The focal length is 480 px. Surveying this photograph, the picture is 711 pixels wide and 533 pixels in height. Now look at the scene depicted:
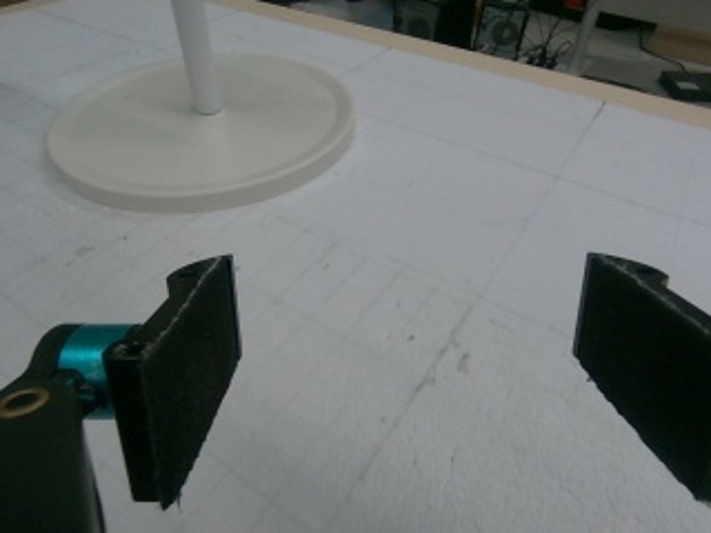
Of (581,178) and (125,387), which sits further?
(581,178)

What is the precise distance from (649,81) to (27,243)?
2355mm

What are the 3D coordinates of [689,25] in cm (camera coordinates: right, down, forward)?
(113.8, -82.0, 162.5)

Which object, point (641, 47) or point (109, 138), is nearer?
point (109, 138)

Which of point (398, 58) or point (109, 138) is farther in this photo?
point (398, 58)

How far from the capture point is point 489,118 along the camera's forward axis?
14.26 inches

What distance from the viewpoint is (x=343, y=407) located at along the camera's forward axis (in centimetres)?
18.8

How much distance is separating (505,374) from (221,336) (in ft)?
0.462

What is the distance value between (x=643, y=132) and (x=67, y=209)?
388mm

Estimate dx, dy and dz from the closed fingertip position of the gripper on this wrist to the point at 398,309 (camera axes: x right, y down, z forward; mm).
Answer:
(11, 14, 112)

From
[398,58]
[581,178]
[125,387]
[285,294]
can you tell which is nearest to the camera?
[125,387]

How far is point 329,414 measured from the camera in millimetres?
186

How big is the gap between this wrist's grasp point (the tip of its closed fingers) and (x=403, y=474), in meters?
0.088

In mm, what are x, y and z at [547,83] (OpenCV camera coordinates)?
(164, -156, 409)

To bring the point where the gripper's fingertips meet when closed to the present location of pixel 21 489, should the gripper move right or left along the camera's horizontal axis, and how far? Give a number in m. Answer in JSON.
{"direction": "left", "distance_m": 0.042}

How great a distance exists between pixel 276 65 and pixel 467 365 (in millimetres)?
307

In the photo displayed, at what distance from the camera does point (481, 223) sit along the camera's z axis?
272 mm

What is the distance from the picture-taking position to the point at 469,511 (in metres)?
0.160

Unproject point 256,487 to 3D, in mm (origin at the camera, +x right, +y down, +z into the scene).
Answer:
(-34, 76, 166)

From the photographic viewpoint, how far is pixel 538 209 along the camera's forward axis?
0.281 m

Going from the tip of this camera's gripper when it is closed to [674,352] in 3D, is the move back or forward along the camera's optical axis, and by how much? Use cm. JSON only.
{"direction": "back", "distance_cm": 3.7}

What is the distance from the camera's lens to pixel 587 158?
0.322 meters

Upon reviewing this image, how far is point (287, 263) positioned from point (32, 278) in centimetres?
12.5

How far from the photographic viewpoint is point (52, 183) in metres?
0.295

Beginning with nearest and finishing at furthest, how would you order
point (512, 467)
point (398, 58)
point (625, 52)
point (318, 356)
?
point (512, 467) < point (318, 356) < point (398, 58) < point (625, 52)

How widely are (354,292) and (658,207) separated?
7.61 inches

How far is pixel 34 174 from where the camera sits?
0.991ft
